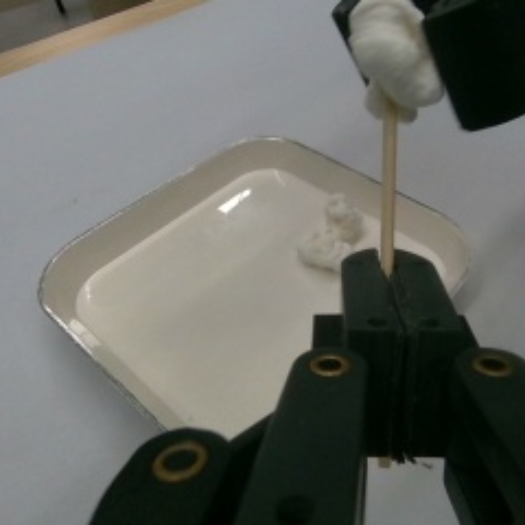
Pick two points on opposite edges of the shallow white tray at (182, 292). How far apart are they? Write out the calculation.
Actual size ≈ 14.8 cm
Edge pixels: (114, 380), (340, 166)
Size in the image = sqrt((340 - 114)^2 + (380 - 166)^2) = 311 px
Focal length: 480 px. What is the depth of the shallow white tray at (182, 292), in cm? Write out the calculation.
Distance from the camera = focal length * actual size / size in the image = 480 * 14.8 / 311 = 22.8 cm
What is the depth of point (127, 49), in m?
0.391
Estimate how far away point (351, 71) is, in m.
0.362
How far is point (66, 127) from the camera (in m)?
0.311
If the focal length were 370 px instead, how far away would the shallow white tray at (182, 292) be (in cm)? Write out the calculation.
Distance from the camera = focal length * actual size / size in the image = 370 * 14.8 / 311 = 17.6 cm
